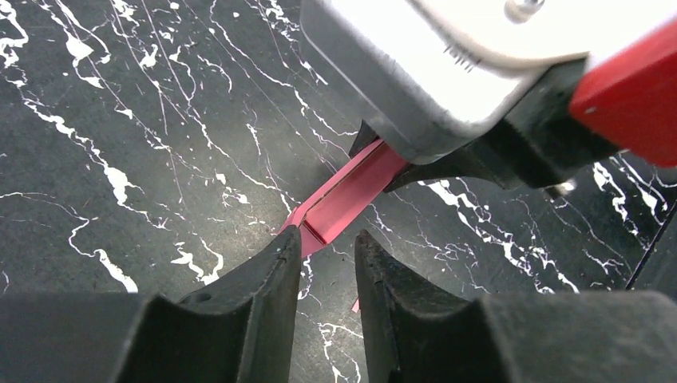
Which of these two is further from the camera: the surface at <398, 228>, the surface at <122, 224>?
a) the surface at <122, 224>
b) the surface at <398, 228>
-> b) the surface at <398, 228>
depth of the surface at <623, 120>
a) 9.0 centimetres
b) 1.4 centimetres
c) 2.6 centimetres
d) 4.8 centimetres
-> d) 4.8 centimetres
Looking at this photo, what's the depth of the surface at <576, 254>?
a) 50.3 centimetres
b) 19.3 centimetres
c) 31.2 centimetres
d) 12.0 centimetres
-> c) 31.2 centimetres
Figure out whether the surface at <412, 234> or the surface at <490, 339> is nearer the camera.
a) the surface at <412, 234>
b) the surface at <490, 339>
-> b) the surface at <490, 339>
Distance, the surface at <490, 339> to the surface at <576, 254>?
a) 21.6 centimetres
b) 93.0 centimetres
c) 35.2 centimetres
d) 57.2 centimetres
-> c) 35.2 centimetres
Roughly how far is the surface at <398, 228> from the surface at <122, 224> in the actual scene?
a) 19.9 centimetres
b) 13.8 centimetres
-> a) 19.9 centimetres
Guess how far the surface at <494, 277> is from the lens.
a) 14.1 centimetres
b) 3.4 centimetres
c) 6.9 centimetres
d) 28.6 centimetres
-> d) 28.6 centimetres
